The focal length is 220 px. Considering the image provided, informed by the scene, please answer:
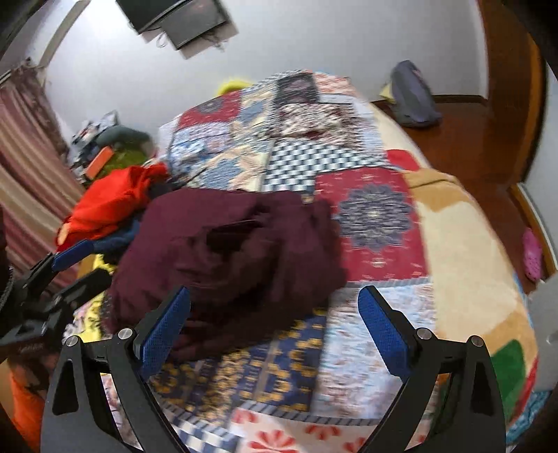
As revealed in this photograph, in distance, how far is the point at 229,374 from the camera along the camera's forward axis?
0.174 metres

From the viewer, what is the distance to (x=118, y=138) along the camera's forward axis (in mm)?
1286

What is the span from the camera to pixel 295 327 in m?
0.212

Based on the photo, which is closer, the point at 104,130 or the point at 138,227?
the point at 138,227

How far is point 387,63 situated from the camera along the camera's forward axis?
0.976 meters

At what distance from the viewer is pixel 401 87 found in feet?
3.121

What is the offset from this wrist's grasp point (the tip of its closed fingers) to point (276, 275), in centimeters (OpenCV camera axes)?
(0.3, 0.6, 7.1)

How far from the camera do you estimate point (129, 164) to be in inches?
58.23

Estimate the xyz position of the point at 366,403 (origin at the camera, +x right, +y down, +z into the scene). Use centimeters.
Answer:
(8.5, 15.7, 13.3)

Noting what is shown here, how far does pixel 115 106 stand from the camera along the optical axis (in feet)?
4.088

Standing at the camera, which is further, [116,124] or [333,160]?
[116,124]

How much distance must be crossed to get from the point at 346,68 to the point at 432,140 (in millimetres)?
727

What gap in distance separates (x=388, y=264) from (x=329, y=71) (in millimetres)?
1431

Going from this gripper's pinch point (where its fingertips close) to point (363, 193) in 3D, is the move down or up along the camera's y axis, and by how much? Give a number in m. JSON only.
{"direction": "up", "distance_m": 0.094}

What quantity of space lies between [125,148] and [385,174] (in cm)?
191.1

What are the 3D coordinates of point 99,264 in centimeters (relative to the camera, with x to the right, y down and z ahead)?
(-53.6, 10.5, 50.5)

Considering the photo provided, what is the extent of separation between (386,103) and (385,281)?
5.100ft

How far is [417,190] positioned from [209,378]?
0.375 meters

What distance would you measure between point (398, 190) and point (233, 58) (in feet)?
4.597

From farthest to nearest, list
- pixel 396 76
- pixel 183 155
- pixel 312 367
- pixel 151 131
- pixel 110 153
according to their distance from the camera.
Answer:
pixel 151 131 > pixel 110 153 > pixel 396 76 > pixel 183 155 > pixel 312 367

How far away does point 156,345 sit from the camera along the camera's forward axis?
0.220 ft

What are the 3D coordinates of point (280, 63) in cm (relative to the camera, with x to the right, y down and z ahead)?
(5.8, -109.8, 110.0)

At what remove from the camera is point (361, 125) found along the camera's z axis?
1.508 feet

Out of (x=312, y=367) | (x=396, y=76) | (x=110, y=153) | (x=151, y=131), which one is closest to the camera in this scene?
(x=312, y=367)

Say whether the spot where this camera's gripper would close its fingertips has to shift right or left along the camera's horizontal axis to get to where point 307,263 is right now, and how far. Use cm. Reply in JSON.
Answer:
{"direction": "right", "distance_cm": 3.3}

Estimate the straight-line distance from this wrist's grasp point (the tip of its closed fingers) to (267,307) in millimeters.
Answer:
74
